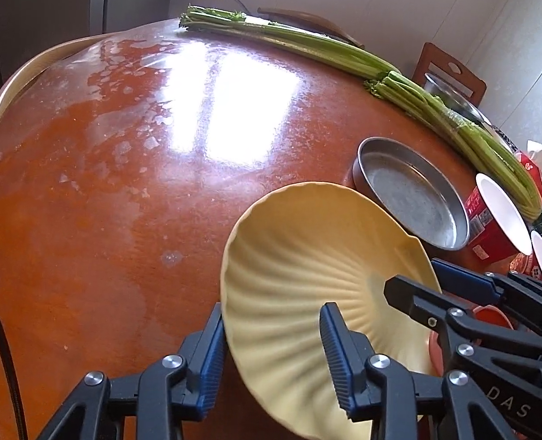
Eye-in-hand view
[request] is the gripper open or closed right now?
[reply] The gripper is open, with its black fingers spread apart.
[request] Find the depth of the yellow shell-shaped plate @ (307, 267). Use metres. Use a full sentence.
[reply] The yellow shell-shaped plate @ (307, 267) has a depth from the camera of 0.152 metres.
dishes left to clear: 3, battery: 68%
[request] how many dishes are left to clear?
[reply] 3 dishes
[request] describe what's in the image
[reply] A black gripper is over a glossy reddish-brown round table with a yellow ridged dish, a metal bowl, red and white cups and long green stalks along the far edge.
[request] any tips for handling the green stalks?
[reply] Hold them gently around the middle of the bundle so they don't get crushed or bent.
